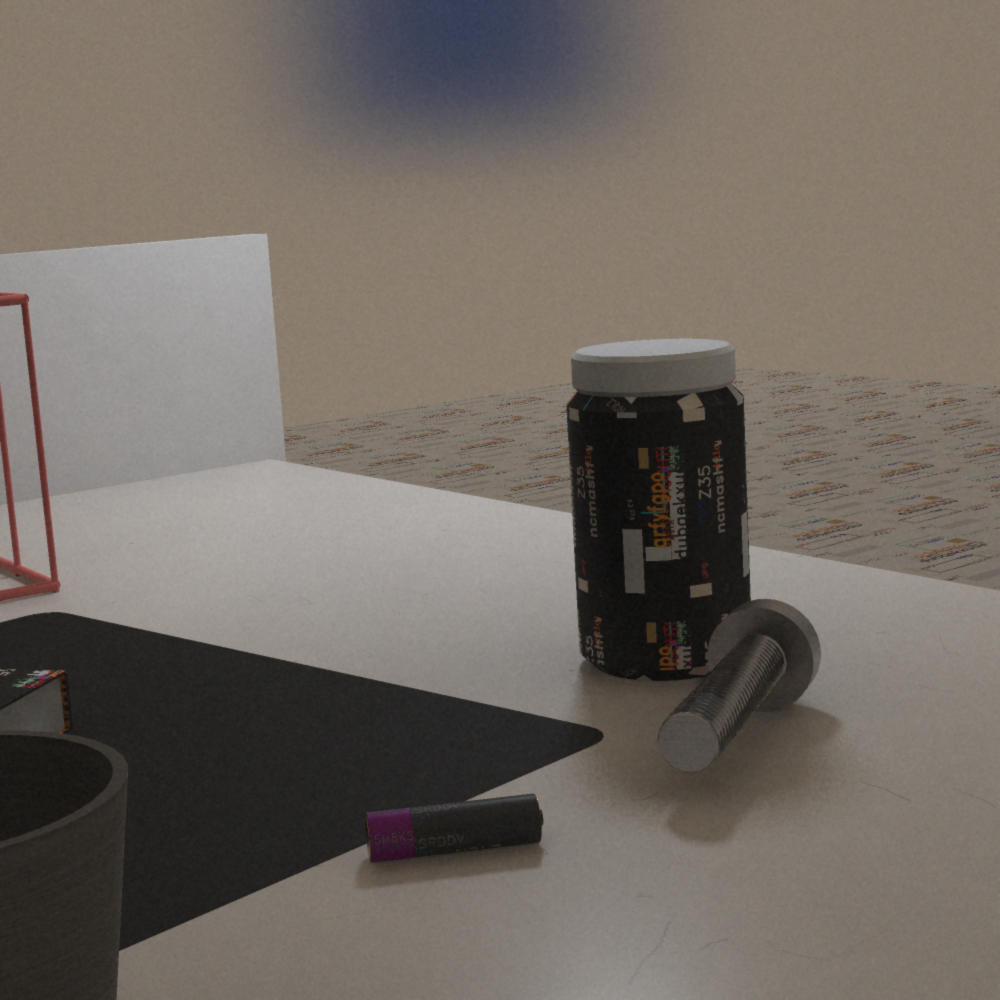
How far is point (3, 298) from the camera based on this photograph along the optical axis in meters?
0.848

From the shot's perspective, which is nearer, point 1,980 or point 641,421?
point 1,980

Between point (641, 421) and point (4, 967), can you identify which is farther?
point (641, 421)

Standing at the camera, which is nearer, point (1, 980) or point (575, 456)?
point (1, 980)

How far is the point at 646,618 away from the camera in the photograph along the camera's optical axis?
0.661 m

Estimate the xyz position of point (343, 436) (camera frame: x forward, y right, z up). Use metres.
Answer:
(5.543, -0.490, 0.199)

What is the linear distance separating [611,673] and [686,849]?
176 millimetres

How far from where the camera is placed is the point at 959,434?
487.4cm

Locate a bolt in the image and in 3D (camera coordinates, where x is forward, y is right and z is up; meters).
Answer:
(742, 680), at (0.577, 0.079, -0.059)

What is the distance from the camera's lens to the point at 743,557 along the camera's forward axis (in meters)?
0.673

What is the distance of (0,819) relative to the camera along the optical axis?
0.382m

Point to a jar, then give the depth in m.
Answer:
(657,503), 0.651 m

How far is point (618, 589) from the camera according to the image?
663mm

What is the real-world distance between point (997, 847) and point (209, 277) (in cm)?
83.6

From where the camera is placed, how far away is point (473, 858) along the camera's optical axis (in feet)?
1.671

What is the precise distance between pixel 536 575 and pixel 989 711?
0.949 ft

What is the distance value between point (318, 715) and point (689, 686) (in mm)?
138

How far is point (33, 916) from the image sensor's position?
0.323 metres

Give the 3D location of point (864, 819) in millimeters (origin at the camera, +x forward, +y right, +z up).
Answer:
(521, 107, -94)
